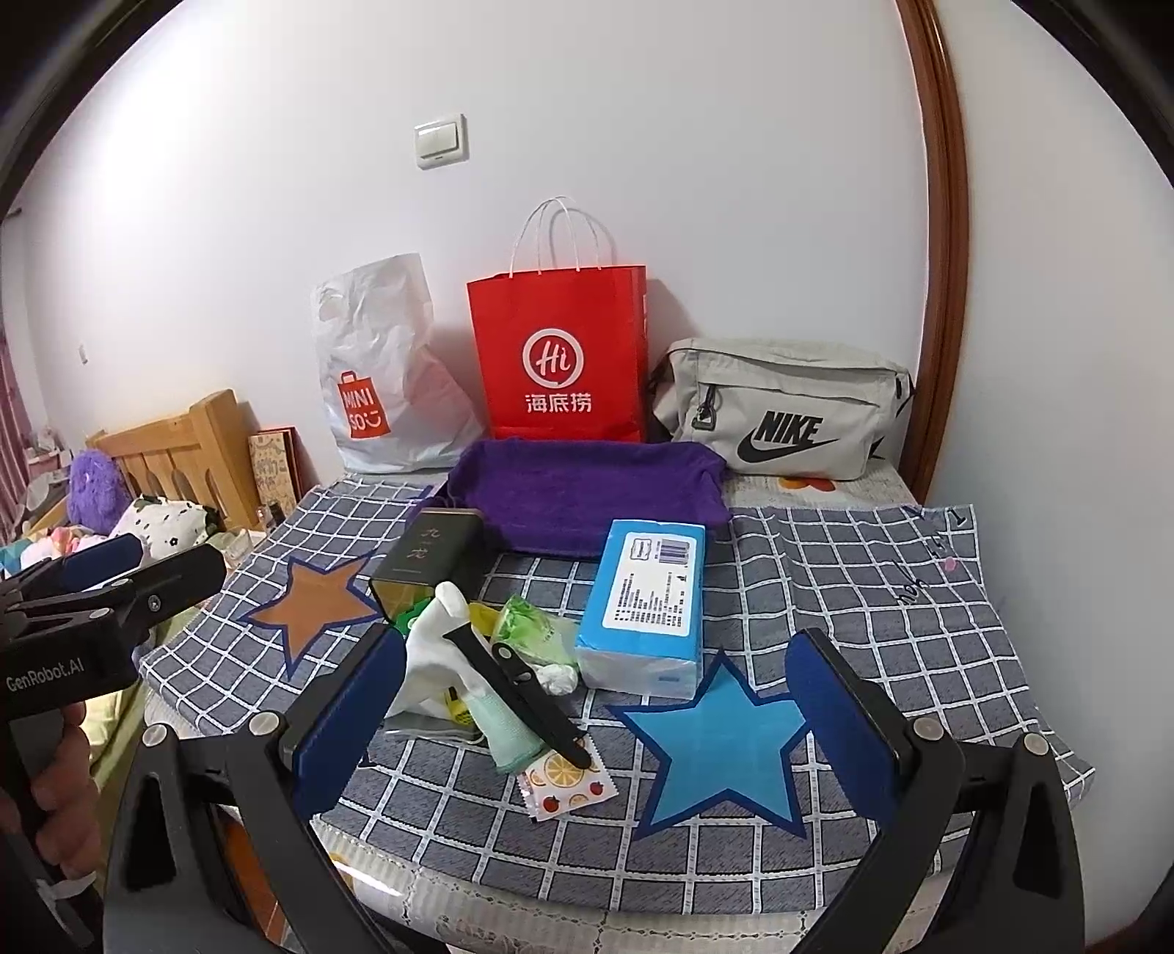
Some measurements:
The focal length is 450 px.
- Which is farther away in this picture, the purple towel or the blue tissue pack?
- the purple towel
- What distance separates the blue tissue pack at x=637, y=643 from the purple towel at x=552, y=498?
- 11.7 inches
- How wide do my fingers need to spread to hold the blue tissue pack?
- 3.5 inches
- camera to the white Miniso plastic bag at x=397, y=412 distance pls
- 22.7 inches
